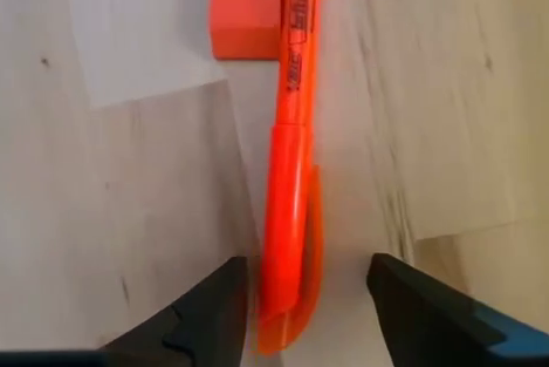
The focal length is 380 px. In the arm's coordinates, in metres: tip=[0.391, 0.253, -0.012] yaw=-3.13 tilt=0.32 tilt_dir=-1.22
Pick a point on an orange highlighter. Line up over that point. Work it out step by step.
Orange highlighter: at (292, 170)
Going straight down, the gripper lands at: (317, 270)
Error right in the picture ≈ -0.006 m
Error up in the picture ≈ 0.028 m
Picture right, in the arm's axes = (cos(yaw), sin(yaw)) = (cos(-3.13), sin(-3.13)) = (-1.000, -0.012)
Picture up, in the arm's axes = (-sin(yaw), cos(yaw)) = (0.012, -1.000)
Move = error right × picture right + error up × picture up = -0.006 × (-1.000, -0.012) + 0.028 × (0.012, -1.000) = (0.006, -0.028) m
Target = tip + move = (0.391, 0.253) + (0.006, -0.028) = (0.397, 0.225) m
Length of the move = √(0.006² + (-0.028)²) = 0.029 m
Lined up before the move (within 0.02 m)? 0.029 ≥ 0.02, so no
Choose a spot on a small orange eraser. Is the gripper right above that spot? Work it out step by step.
Small orange eraser: at (246, 27)
Going straight down, the gripper lands at: (317, 270)
Error right in the picture ≈ -0.017 m
Error up in the picture ≈ 0.062 m
Picture right, in the arm's axes = (cos(yaw), sin(yaw)) = (cos(-3.13), sin(-3.13)) = (-1.000, -0.012)
Picture up, in the arm's axes = (-sin(yaw), cos(yaw)) = (0.012, -1.000)
Move = error right × picture right + error up × picture up = -0.017 × (-1.000, -0.012) + 0.062 × (0.012, -1.000) = (0.018, -0.062) m
Target = tip + move = (0.391, 0.253) + (0.018, -0.062) = (0.409, 0.191) m
Length of the move = √(0.018² + (-0.062)²) = 0.065 m
Lined up (within 0.02 m)? 0.065 ≥ 0.02, so no
